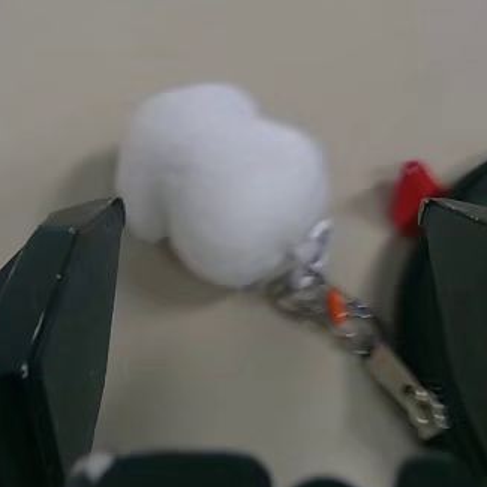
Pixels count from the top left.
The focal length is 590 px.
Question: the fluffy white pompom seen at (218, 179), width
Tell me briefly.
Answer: Probably around 6 centimetres.

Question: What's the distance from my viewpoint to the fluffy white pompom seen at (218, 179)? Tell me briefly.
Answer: 16 centimetres.

